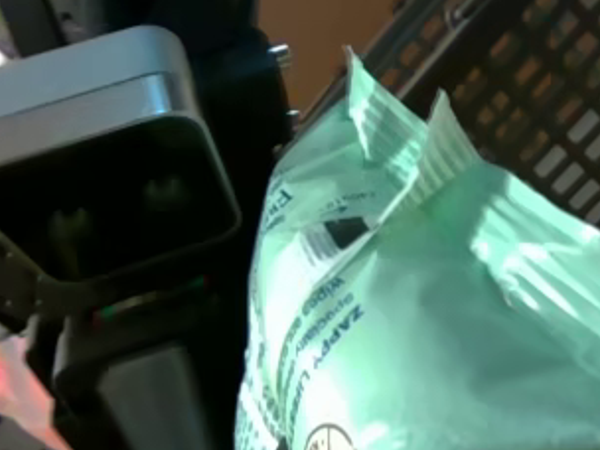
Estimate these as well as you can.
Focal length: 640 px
- distance from camera to the spot at [68, 10]? Reply in plain English.
- The range from the camera to the spot at [68, 10] is 7.7 inches.
- What's the depth to the spot at [12, 330]? Reply in plain English.
- Measured from the camera, the spot at [12, 330] is 11.0 inches away.
- The spot at [559, 417] or the spot at [166, 198], farther from camera? Reply in plain English.
- In this photo, of the spot at [559, 417] and the spot at [166, 198], the more distant one is the spot at [166, 198].
